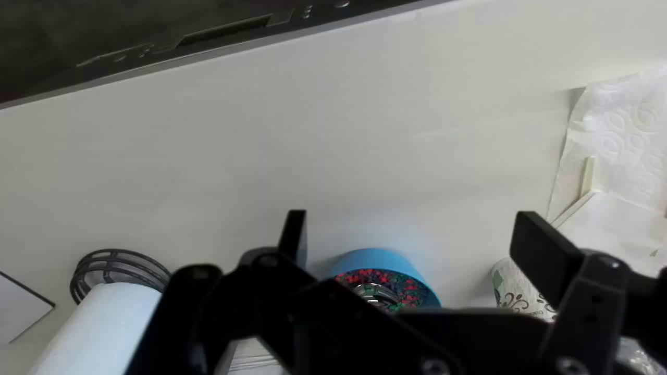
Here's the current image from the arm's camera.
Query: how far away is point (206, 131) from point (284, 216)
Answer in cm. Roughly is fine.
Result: 14
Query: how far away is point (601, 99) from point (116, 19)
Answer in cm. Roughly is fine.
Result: 133
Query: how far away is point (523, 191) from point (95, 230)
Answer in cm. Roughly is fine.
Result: 57
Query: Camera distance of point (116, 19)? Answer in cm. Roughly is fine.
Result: 120
